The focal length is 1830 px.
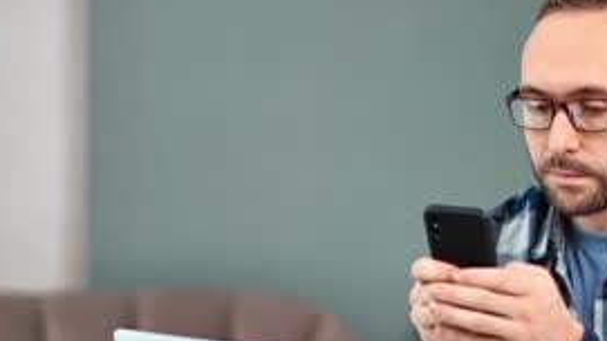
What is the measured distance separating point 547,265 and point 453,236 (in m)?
0.57

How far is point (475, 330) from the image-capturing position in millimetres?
2090

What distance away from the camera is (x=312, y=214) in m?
4.77

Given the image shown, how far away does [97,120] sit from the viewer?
186 inches

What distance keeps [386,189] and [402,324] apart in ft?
1.16

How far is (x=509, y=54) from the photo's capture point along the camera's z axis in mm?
4798

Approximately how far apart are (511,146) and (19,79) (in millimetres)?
1282

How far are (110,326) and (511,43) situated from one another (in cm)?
128

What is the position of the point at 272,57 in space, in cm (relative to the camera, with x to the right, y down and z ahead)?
(-8, -29, 475)

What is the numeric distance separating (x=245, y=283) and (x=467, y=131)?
0.70 meters

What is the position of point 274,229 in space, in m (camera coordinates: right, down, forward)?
(-0.08, 0.15, 4.76)

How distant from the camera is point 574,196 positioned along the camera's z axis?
2474mm

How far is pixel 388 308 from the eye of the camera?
4.78 m

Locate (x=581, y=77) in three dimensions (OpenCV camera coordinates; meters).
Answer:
(0.37, -0.12, 2.41)

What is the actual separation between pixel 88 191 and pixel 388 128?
2.61ft

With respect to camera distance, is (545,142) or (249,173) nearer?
(545,142)

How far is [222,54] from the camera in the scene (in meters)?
4.75

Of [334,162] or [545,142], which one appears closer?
[545,142]

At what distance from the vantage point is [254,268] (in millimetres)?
4747

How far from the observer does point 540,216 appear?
8.76 ft
